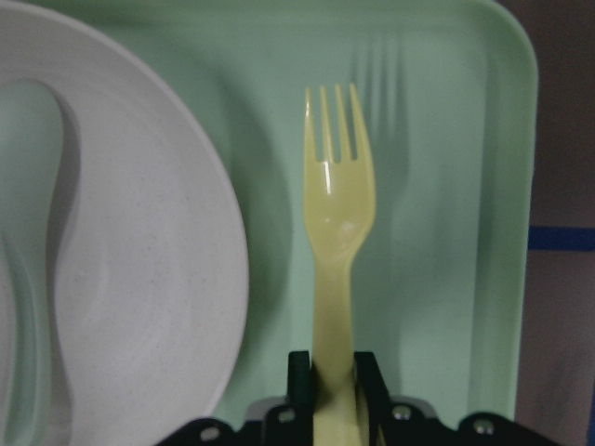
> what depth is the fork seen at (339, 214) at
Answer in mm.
The depth is 156 millimetres.
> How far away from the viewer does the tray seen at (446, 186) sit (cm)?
Approximately 17.8 centimetres.
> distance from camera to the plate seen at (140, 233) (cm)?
It's roughly 18.2 centimetres from the lens.
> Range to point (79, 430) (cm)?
19.3 centimetres, roughly.
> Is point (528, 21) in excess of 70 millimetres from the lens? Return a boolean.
True
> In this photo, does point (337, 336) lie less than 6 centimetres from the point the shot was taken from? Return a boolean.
False
